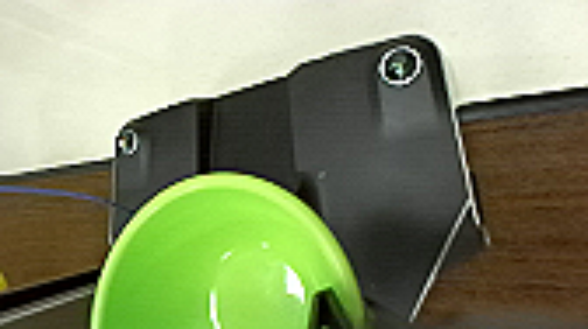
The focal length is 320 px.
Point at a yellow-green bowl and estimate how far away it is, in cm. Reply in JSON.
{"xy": [218, 264], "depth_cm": 17.4}
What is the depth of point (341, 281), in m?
0.137
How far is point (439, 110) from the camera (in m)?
0.414
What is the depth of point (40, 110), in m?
1.085
